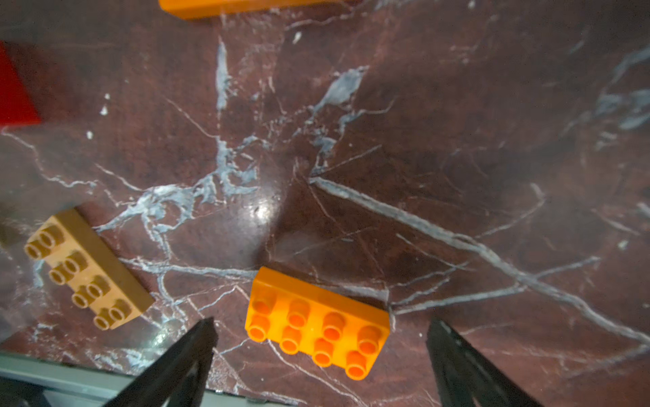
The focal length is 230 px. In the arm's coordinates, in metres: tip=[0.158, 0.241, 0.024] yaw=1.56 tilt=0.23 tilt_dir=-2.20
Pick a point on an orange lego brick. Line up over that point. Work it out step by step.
Orange lego brick: pixel (316, 323)
Where the gripper would land: (324, 316)
Offset right in the image ≈ -0.004 m
Offset up in the image ≈ -0.006 m
Image right, in the arm's axes = (cos(yaw), sin(yaw)) = (cos(1.56), sin(1.56)) = (0.011, 1.000)
Image up, in the arm's axes = (-sin(yaw), cos(yaw)) = (-1.000, 0.011)
Move = offset right × image right + offset up × image up = -0.004 × (0.011, 1.000) + (-0.006) × (-1.000, 0.011) = (0.006, -0.004) m
Goal = tip + move = (0.158, 0.241) + (0.006, -0.004) = (0.164, 0.237) m
Distance to move = √(0.006² + (-0.004)²) = 0.007 m
Lined up already (within 0.02 m)? 0.007 < 0.02, so yes
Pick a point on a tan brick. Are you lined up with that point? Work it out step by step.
Tan brick: pixel (88, 268)
Where the gripper would land: (324, 316)
Offset right in the image ≈ -0.127 m
Offset up in the image ≈ 0.007 m
Image right, in the arm's axes = (cos(yaw), sin(yaw)) = (cos(1.56), sin(1.56)) = (0.011, 1.000)
Image up, in the arm's axes = (-sin(yaw), cos(yaw)) = (-1.000, 0.011)
Move = offset right × image right + offset up × image up = -0.127 × (0.011, 1.000) + 0.007 × (-1.000, 0.011) = (-0.008, -0.127) m
Goal = tip + move = (0.158, 0.241) + (-0.008, -0.127) = (0.150, 0.114) m
Distance to move = √((-0.008)² + (-0.127)²) = 0.127 m
Lined up (within 0.02 m)? 0.127 ≥ 0.02, so no
